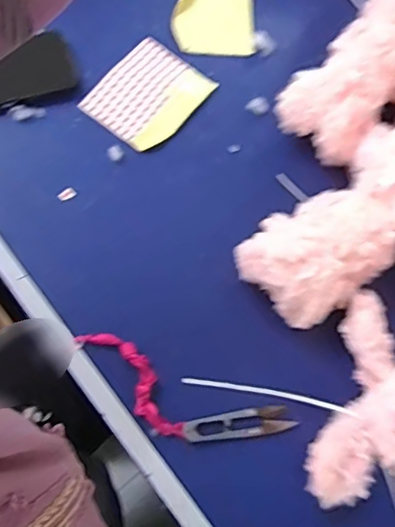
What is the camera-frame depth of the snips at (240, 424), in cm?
50.0
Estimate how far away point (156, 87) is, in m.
0.612
